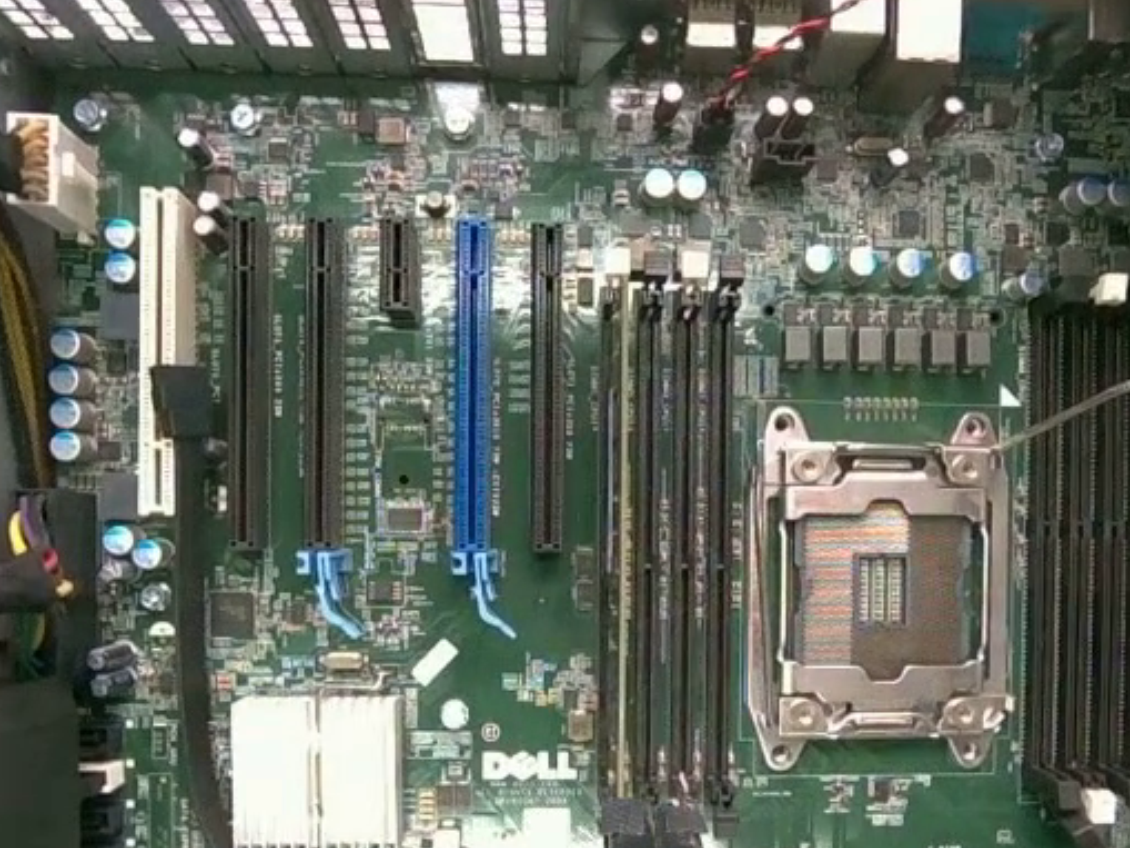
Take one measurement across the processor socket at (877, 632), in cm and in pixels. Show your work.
True size ≈ 8.3 cm
Edge pixels: (876, 444), (879, 737)
Apparent size = √((879 − 876)² + (737 − 444)²) = 293 px
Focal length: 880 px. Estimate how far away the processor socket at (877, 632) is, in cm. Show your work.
Depth = focal length × true size ÷ apparent size = 880 × 8.3 ÷ 293 = 24.9 cm
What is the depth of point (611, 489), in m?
0.236
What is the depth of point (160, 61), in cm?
23.3
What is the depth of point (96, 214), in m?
0.237
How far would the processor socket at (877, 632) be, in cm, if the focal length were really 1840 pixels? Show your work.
Depth = focal length × true size ÷ apparent size = 1840 × 8.3 ÷ 293 = 52.1 cm
